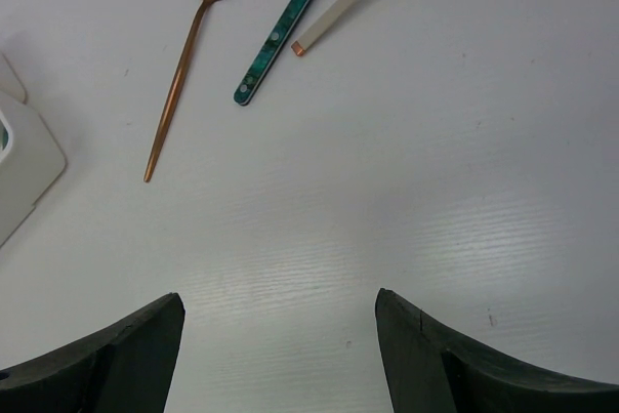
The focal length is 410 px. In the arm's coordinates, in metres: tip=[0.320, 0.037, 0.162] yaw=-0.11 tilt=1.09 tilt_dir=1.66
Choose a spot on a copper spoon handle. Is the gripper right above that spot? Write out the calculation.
Copper spoon handle: at (187, 54)
Going straight down, the gripper lands at: (358, 308)
Gap right in the picture ≈ -0.132 m
Gap up in the picture ≈ 0.213 m
Picture right, in the arm's axes = (cos(yaw), sin(yaw)) = (cos(-0.11), sin(-0.11)) = (0.994, -0.110)
Picture up, in the arm's axes = (-sin(yaw), cos(yaw)) = (0.110, 0.994)
Move = gap right * picture right + gap up * picture up = -0.132 * (0.994, -0.110) + 0.213 * (0.110, 0.994) = (-0.108, 0.226) m
New position = tip + move = (0.320, 0.037) + (-0.108, 0.226) = (0.212, 0.263) m
Distance to move = sqrt((-0.108)^2 + 0.226^2) = 0.250 m
Lined up (within 0.02 m)? 0.250 >= 0.02, so no
